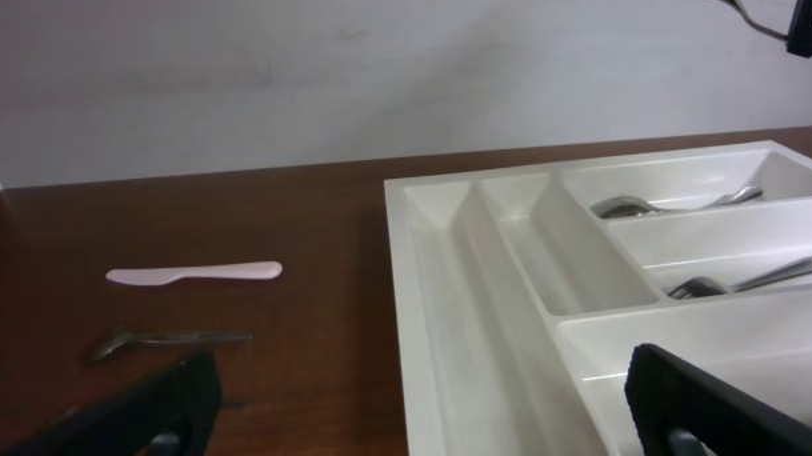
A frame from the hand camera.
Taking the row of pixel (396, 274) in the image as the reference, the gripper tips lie below it.
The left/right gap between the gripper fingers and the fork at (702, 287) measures 22.0 cm to the right.
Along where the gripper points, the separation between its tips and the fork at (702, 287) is 21.2 cm.
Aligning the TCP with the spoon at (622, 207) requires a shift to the right.
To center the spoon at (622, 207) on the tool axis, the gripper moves 20.4 cm to the right and 11.6 cm down.
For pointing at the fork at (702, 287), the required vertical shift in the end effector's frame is down.
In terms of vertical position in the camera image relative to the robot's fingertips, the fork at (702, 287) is further up.
